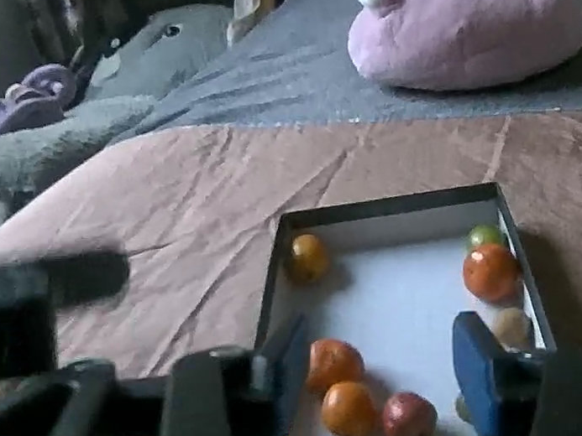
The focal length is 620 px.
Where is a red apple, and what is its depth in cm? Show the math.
Position in the image: (408, 417)
Edge pixels: (381, 421), (437, 421)
Apparent span = 437 − 381 = 56 px
Actual span ≈ 3.1 cm
Depth = focal length × actual span / apparent span = 620 × 3.1 / 56 = 34.3 cm
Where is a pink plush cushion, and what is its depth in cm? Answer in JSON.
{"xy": [467, 23], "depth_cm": 70.7}
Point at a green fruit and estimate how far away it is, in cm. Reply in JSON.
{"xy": [484, 236], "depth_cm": 46.7}
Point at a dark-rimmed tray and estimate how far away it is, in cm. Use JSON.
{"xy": [273, 296], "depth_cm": 44.3}
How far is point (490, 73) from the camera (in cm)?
72.8
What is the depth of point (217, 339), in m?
0.45
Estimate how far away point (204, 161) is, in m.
0.69
